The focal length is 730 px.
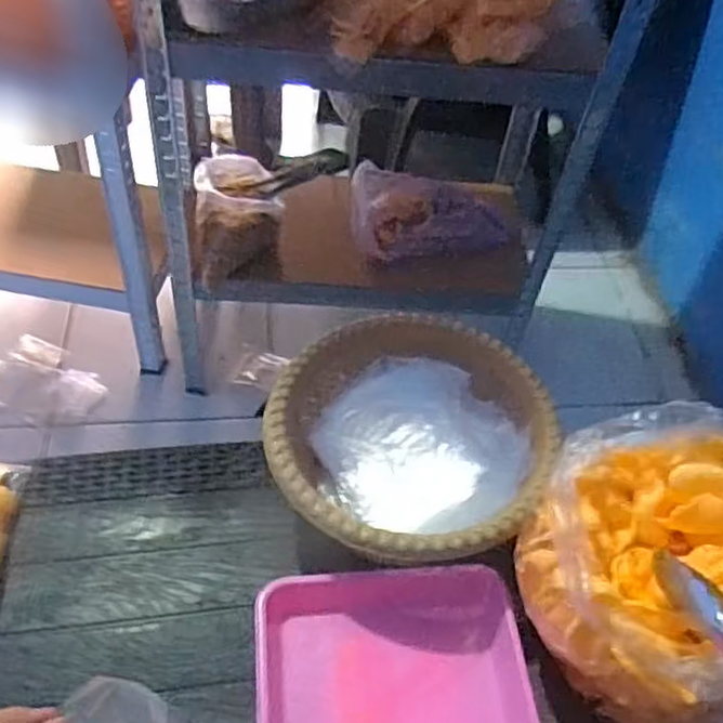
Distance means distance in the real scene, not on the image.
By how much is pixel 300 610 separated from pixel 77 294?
1.532m

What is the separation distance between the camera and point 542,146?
1.390 metres

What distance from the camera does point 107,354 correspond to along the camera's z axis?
4.889 ft

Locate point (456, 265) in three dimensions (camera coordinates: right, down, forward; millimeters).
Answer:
(167, -169, 1292)

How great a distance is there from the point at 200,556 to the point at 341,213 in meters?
0.692

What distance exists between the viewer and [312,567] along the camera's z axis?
30.09 inches

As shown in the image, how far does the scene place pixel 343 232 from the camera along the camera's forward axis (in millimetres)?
1256

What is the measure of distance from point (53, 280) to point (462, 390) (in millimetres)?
1481

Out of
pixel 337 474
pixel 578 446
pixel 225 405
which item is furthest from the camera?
pixel 225 405

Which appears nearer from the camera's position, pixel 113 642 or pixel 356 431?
pixel 113 642

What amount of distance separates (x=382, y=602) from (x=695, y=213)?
1340mm

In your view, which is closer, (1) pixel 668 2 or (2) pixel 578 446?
(2) pixel 578 446

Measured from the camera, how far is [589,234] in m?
1.826

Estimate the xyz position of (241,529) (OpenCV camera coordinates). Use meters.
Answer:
(-0.125, 0.175, 0.763)

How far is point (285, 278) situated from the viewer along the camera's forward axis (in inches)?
49.28

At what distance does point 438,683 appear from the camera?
0.646 meters

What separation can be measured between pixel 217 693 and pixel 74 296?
1.517 metres

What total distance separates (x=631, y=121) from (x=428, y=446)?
130.1 centimetres

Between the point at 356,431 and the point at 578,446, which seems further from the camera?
the point at 356,431

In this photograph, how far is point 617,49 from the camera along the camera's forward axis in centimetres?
169.5

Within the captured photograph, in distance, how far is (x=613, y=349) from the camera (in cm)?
176.3

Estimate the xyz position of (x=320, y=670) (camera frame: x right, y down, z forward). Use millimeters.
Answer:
(-35, 266, 630)

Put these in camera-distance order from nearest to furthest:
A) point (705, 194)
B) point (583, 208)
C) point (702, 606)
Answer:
point (702, 606), point (705, 194), point (583, 208)
